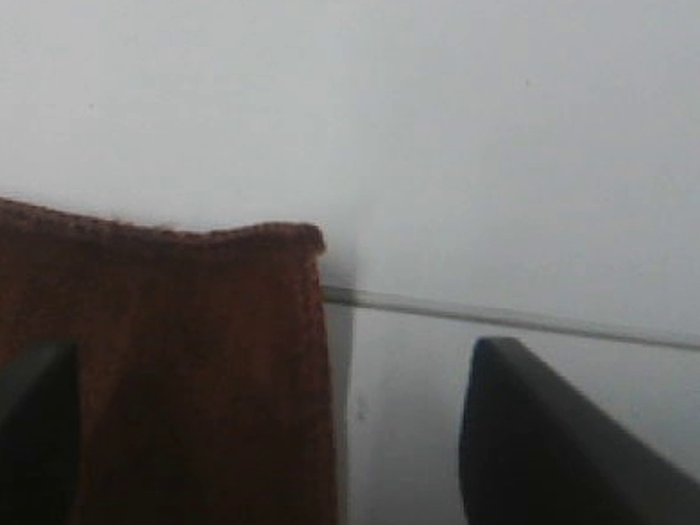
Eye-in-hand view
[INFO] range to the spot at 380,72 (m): 0.189
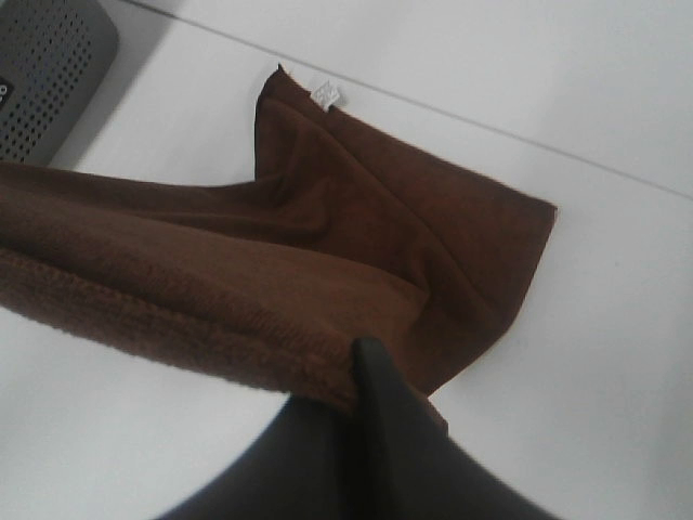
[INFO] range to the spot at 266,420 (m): 0.472
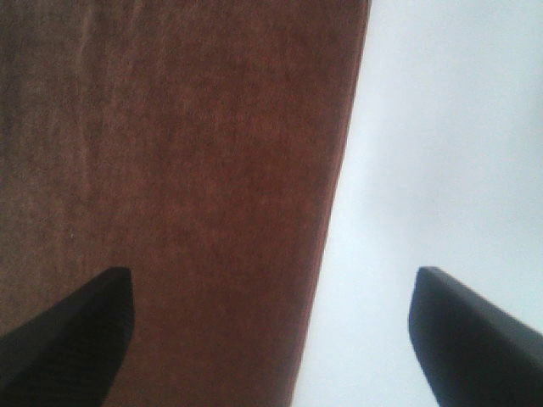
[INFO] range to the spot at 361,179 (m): 0.250
